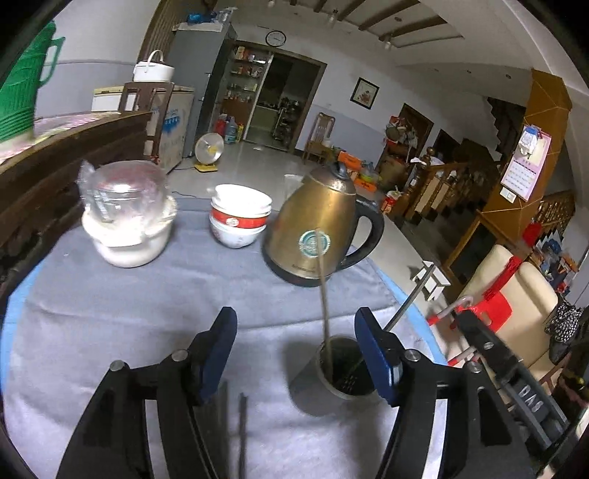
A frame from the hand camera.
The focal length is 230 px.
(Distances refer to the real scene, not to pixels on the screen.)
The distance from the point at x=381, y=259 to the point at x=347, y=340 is 188 centimeters.
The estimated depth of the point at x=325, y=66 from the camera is 317 centimeters.
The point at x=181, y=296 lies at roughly 33 centimeters from the camera.
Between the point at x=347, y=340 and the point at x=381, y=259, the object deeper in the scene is the point at x=381, y=259.
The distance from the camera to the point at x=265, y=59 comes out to 313 centimeters.
